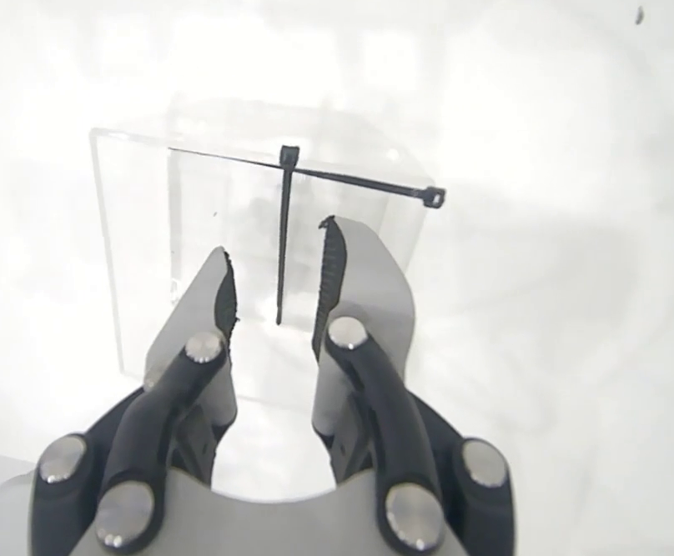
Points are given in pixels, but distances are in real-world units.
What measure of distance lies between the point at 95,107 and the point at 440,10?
12.1 cm

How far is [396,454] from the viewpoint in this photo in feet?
0.23

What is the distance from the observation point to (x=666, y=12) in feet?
0.37

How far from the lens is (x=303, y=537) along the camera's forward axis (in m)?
0.07

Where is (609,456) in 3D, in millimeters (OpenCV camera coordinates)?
(129, 85, 208)

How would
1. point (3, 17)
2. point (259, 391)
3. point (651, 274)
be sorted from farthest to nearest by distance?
point (259, 391), point (651, 274), point (3, 17)

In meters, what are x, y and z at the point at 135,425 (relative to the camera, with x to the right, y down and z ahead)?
(-0.035, 0.026, 0.063)

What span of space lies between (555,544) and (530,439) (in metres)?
0.09

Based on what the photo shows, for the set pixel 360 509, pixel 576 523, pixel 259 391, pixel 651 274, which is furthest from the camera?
pixel 576 523

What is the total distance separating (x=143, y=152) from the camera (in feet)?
0.43

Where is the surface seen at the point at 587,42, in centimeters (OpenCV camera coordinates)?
(7.2, -6.9, 11.7)

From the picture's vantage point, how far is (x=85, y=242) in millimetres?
154

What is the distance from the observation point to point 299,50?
116 mm

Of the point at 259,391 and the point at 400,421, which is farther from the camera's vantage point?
the point at 259,391

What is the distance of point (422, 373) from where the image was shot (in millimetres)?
186

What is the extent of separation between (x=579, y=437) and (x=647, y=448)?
30 mm

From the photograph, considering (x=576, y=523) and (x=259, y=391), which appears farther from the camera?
(x=576, y=523)

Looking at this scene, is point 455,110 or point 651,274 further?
point 651,274

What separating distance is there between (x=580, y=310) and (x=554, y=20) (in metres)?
0.11

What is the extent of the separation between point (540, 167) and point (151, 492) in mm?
144

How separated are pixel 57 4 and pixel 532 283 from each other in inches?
7.81

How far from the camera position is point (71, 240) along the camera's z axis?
0.15 metres

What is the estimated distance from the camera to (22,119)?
0.13m
